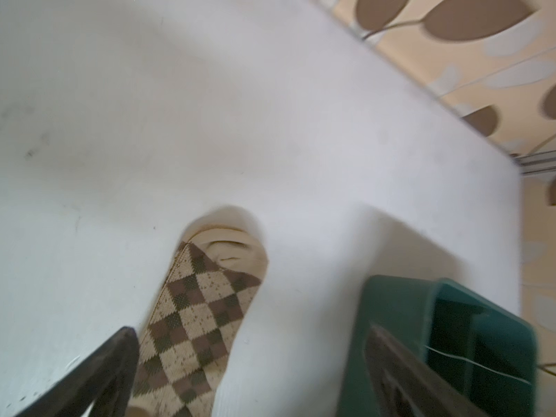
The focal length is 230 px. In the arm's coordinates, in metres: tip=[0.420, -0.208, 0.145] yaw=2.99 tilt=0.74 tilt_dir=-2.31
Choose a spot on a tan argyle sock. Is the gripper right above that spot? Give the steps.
Tan argyle sock: at (219, 265)
Spot straight below the gripper: (187, 289)
Offset right in the image ~ 0.029 m
Offset up in the image ~ 0.018 m
Image right, in the arm's axes = (cos(yaw), sin(yaw)) = (cos(2.99), sin(2.99)) = (-0.989, 0.151)
Image up, in the arm's axes = (-sin(yaw), cos(yaw)) = (-0.151, -0.989)
Move = offset right * image right + offset up * image up = 0.029 * (-0.989, 0.151) + 0.018 * (-0.151, -0.989) = (-0.031, -0.013) m
Target = tip + move = (0.420, -0.208) + (-0.031, -0.013) = (0.389, -0.221) m
Distance to move = sqrt((-0.031)**2 + (-0.013)**2) = 0.034 m
Lined up (within 0.02 m)? 0.034 >= 0.02, so no
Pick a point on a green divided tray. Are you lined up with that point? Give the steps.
Green divided tray: at (458, 329)
Spot straight below the gripper: (187, 289)
Offset right in the image ~ 0.310 m
Offset up in the image ~ -0.062 m
Image right, in the arm's axes = (cos(yaw), sin(yaw)) = (cos(2.99), sin(2.99)) = (-0.989, 0.151)
Image up, in the arm's axes = (-sin(yaw), cos(yaw)) = (-0.151, -0.989)
Move = offset right * image right + offset up * image up = 0.310 * (-0.989, 0.151) + (-0.062) * (-0.151, -0.989) = (-0.297, 0.108) m
Target = tip + move = (0.420, -0.208) + (-0.297, 0.108) = (0.123, -0.100) m
Distance to move = sqrt((-0.297)**2 + 0.108**2) = 0.316 m
Lined up (within 0.02 m)? 0.316 >= 0.02, so no
